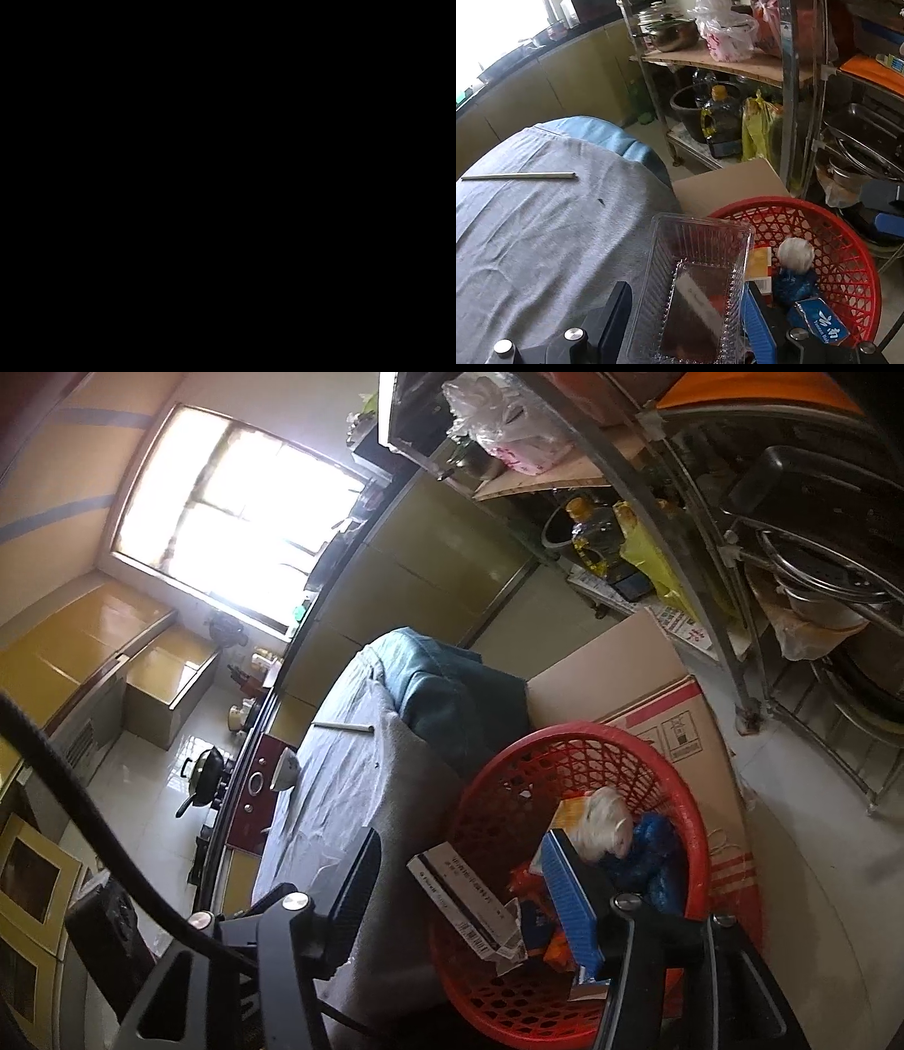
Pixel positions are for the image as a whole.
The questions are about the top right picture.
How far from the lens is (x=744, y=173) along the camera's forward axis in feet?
1.665

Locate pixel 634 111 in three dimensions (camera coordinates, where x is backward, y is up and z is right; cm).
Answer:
(-163.4, 49.3, -31.2)

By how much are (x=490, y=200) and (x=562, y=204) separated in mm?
224

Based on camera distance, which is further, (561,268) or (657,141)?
(657,141)

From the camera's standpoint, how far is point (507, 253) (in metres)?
0.262

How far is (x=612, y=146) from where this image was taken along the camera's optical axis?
0.358 m

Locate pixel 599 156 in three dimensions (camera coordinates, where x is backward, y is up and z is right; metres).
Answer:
(-0.315, 0.036, -0.106)

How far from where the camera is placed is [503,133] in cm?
116.6

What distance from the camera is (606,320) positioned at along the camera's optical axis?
78 mm

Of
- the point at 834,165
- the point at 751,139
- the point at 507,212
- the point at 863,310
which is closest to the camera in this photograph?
the point at 863,310

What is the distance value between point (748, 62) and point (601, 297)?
60.2cm

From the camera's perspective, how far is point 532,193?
0.339 meters

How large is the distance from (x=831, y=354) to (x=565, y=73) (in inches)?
61.16

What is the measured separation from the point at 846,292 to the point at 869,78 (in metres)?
0.362

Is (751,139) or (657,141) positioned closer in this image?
(751,139)

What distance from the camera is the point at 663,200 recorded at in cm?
25.9

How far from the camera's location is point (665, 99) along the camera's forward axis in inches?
45.24
